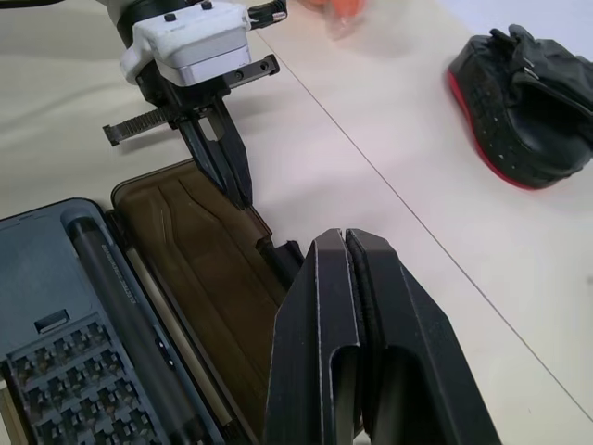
In the depth comparison of the spot at pixel x=87, y=235 and the spot at pixel x=259, y=263, the closer one is the spot at pixel x=87, y=235.
Judging by eye, the spot at pixel x=160, y=350 is 19.7 cm from the camera.
In camera coordinates, the spot at pixel x=160, y=293 has a depth of 21.9 cm.
From where the picture was taken, the spot at pixel x=228, y=407 is about 19.6 cm away.
Judging by eye, the spot at pixel x=469, y=295 is 30.2 cm from the camera.
In this image, the depth of the spot at pixel x=529, y=69 is roughly 36.4 cm.
